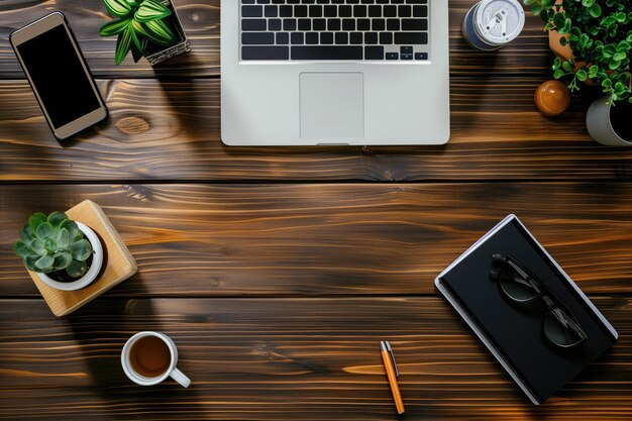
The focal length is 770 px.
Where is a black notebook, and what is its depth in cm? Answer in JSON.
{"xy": [524, 320], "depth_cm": 100.8}
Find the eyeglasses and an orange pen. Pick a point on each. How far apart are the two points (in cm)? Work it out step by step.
Eyeglasses: pixel (533, 292), depth ≈ 100.9 cm
Orange pen: pixel (392, 375), depth ≈ 101.3 cm
Difference across the image ≈ 21.4 cm
Depth difference = 101.3 - 100.9 = 0.4 cm
Distance = sqrt(difference across the image^2 + depth difference^2) = sqrt(21.4^2 + 0.4^2) = 21.4 cm
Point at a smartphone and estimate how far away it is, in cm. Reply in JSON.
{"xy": [59, 75], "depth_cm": 101.3}
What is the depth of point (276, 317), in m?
1.027
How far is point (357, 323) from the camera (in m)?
1.029
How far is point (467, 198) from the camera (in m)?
1.039
